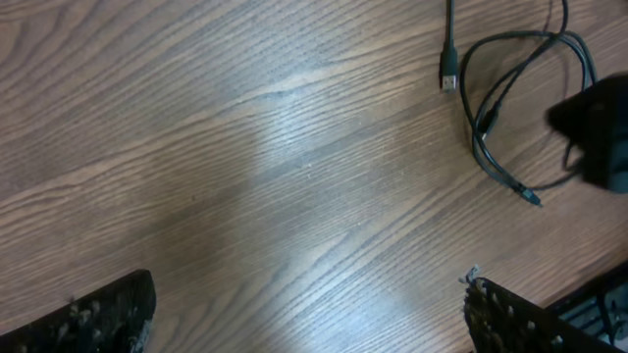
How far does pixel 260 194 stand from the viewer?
12.05 inches

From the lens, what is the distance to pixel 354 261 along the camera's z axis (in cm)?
33.4

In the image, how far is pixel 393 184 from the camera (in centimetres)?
33.1

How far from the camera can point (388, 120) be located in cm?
32.1

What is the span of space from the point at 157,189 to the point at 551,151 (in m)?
0.424

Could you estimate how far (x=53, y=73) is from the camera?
262mm

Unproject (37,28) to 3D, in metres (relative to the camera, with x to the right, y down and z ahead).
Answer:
(-0.225, -0.120, 0.256)

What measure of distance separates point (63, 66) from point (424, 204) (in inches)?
14.05

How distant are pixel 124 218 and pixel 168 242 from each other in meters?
0.044

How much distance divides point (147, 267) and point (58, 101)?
162mm

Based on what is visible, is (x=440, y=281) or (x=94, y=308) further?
(x=440, y=281)

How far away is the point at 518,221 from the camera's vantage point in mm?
367

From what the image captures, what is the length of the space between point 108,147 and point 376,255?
275 millimetres

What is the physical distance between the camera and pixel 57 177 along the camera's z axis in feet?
0.890

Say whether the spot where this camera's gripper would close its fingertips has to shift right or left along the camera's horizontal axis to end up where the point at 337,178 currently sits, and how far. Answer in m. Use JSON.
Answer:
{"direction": "right", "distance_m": 0.023}

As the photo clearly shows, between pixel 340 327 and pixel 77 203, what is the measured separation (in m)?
0.281

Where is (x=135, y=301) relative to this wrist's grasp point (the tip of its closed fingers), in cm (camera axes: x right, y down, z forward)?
(-4.7, 0.0, -1.0)

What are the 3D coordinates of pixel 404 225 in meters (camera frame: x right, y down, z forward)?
(0.095, 0.051, 0.339)

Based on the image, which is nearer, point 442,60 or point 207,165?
point 207,165

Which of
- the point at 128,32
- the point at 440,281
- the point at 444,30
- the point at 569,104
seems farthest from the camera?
the point at 440,281

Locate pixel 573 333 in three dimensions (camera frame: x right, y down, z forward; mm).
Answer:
(51, 31, 62)

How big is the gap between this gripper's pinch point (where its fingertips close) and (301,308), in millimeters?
255

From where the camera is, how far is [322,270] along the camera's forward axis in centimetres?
32.8

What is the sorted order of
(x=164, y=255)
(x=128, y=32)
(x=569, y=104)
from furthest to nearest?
(x=164, y=255) → (x=128, y=32) → (x=569, y=104)

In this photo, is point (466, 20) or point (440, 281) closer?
point (466, 20)

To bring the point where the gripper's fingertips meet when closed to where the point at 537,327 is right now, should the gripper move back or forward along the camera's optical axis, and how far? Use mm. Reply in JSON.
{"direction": "back", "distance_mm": 28}

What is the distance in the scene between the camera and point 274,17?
0.289 meters
